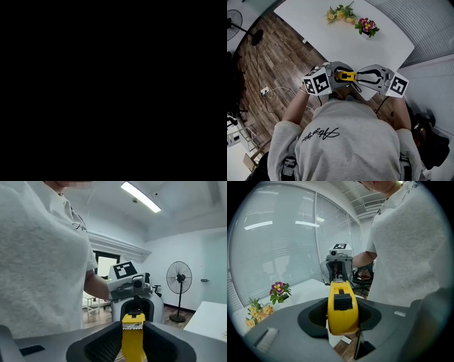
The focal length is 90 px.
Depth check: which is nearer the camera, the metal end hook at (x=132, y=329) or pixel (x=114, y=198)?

The metal end hook at (x=132, y=329).

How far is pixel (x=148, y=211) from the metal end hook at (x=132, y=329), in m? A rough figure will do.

3.6m.

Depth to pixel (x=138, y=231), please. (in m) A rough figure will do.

3.5m.

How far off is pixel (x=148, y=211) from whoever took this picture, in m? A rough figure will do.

2.7m.

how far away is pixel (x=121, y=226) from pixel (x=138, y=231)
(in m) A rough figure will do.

0.8m.

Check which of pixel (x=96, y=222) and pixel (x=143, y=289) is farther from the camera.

Pixel (x=96, y=222).

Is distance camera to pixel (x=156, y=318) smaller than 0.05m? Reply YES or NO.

NO.

